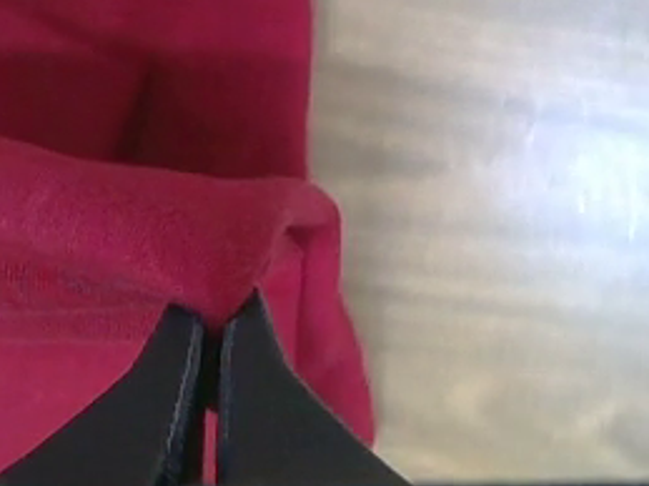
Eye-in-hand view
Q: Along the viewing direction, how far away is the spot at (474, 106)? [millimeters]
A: 239 mm
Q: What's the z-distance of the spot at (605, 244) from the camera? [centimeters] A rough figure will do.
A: 25 cm
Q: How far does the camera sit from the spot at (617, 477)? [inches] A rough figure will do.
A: 11 in
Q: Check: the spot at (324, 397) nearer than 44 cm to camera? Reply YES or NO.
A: YES
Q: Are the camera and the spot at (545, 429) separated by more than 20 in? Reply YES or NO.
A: NO
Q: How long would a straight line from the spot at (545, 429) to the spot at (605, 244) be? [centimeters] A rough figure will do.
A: 6 cm
